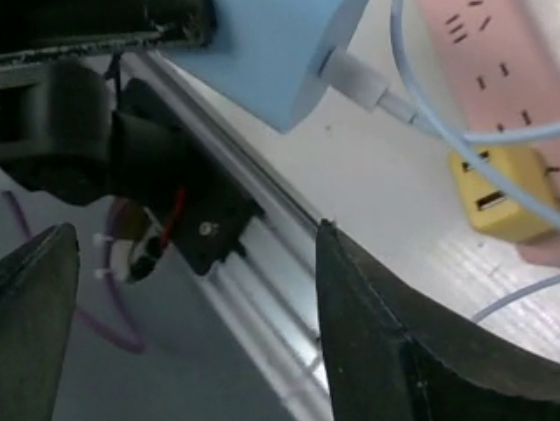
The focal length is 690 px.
Which direction, right or left, do you sweep the yellow plug near [492, 213] to get it farther from the gripper, as the camera sees it?
Right.
Which way, right or left, should a helper shove the pink power strip near [505, 75], as seen by the camera, so the gap between it and the gripper shrinks?
Left.
